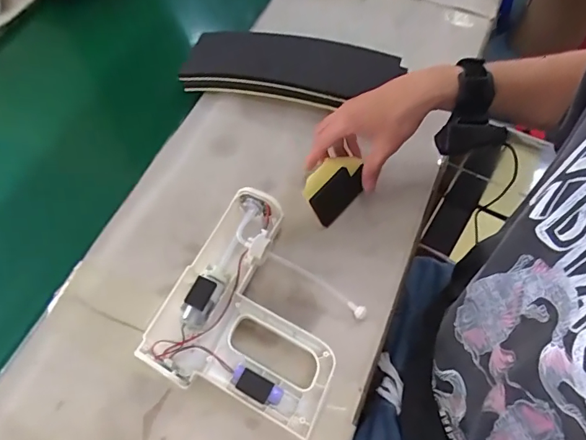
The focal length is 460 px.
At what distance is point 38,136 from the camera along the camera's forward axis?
921mm

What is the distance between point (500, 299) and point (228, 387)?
0.828 ft

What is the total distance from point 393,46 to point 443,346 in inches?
19.94

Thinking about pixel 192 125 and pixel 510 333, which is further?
pixel 192 125

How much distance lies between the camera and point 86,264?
0.530 meters

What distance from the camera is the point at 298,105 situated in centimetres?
60.6

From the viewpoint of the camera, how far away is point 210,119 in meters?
0.622

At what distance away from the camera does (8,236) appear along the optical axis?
70.8cm

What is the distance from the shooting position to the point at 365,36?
0.736 meters

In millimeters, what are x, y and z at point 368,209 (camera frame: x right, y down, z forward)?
(91, -13, 559)

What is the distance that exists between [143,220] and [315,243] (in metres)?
0.204

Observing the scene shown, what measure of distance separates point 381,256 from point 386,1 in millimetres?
456

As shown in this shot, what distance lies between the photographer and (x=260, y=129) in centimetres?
60.5

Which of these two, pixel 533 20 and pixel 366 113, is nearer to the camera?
pixel 366 113

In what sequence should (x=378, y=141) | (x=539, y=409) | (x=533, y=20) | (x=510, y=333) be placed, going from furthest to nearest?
(x=533, y=20), (x=378, y=141), (x=510, y=333), (x=539, y=409)

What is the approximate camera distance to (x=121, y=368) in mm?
464

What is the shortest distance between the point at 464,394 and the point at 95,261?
412 millimetres

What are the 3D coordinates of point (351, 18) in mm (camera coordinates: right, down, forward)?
(95, -326, 746)

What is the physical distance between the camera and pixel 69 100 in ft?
2.970

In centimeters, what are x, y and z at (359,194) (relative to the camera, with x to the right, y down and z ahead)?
(8.1, -3.0, 55.7)

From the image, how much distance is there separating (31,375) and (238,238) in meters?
0.249

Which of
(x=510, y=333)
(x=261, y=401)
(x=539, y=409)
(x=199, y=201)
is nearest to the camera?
(x=539, y=409)

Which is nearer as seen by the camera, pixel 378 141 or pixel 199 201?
pixel 378 141
